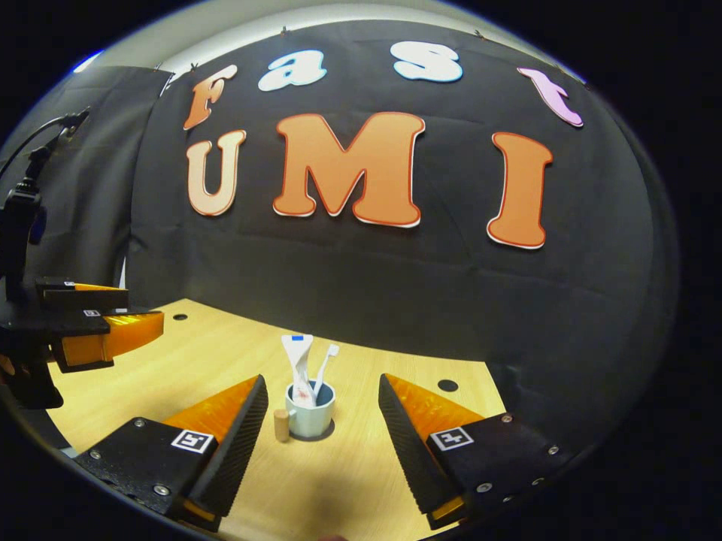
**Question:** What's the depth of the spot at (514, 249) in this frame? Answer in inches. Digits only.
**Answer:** 18.8

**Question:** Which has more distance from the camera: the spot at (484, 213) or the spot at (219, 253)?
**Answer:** spot at (219, 253)

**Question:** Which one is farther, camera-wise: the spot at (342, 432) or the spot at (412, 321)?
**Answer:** spot at (412, 321)

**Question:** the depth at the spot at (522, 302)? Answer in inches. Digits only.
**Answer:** 19.8

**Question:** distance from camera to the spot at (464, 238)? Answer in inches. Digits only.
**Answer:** 19.8

